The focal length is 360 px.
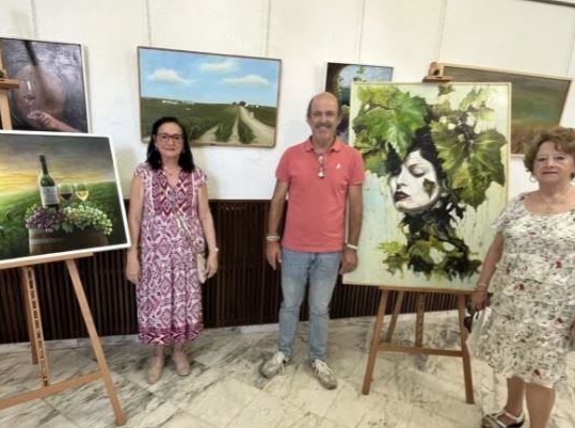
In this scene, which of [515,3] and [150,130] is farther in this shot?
[515,3]

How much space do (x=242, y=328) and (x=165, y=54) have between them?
1.98m

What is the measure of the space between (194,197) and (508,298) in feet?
5.41

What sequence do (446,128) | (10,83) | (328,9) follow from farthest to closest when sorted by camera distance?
1. (328,9)
2. (446,128)
3. (10,83)

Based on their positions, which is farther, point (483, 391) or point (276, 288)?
point (276, 288)

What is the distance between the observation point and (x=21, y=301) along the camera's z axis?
2216mm

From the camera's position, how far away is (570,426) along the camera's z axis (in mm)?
2064

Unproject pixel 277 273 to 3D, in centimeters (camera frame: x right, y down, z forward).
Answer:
(-9, 46, 274)

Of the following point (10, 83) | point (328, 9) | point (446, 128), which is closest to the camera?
point (10, 83)

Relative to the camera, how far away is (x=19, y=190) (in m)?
1.51

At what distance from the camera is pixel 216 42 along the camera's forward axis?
2344 millimetres

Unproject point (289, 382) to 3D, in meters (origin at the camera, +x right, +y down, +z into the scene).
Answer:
(0.01, 1.05, 2.19)

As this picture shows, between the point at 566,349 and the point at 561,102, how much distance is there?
2.34 metres

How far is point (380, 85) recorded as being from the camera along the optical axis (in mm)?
2129

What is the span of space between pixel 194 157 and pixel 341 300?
163 centimetres

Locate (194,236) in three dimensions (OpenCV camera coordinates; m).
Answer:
(-0.55, 0.14, 2.08)

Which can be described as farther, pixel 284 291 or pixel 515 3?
pixel 515 3

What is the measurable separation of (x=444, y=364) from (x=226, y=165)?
2.06 m

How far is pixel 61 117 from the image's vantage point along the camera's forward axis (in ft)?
6.87

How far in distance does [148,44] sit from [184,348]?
77.6 inches

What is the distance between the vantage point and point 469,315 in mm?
2023

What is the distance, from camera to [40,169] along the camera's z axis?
158 centimetres

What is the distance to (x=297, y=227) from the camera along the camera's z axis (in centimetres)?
211
